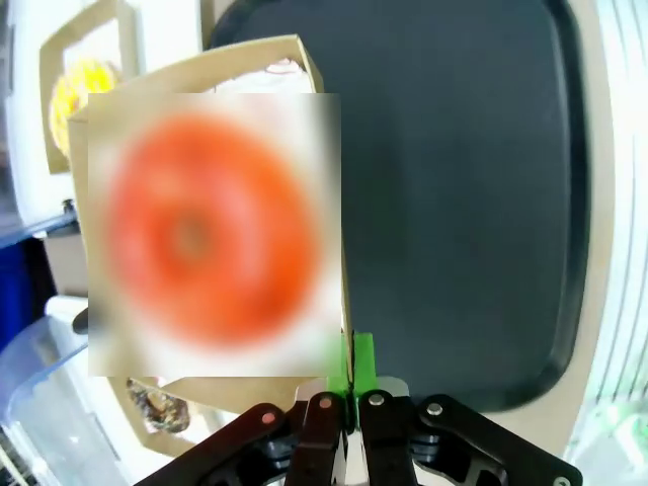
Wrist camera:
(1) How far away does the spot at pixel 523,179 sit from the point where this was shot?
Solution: 22.3 cm
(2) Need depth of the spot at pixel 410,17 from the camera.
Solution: 21.1 cm
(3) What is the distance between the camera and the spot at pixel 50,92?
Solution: 27.8 cm
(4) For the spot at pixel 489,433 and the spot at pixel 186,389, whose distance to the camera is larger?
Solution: the spot at pixel 186,389
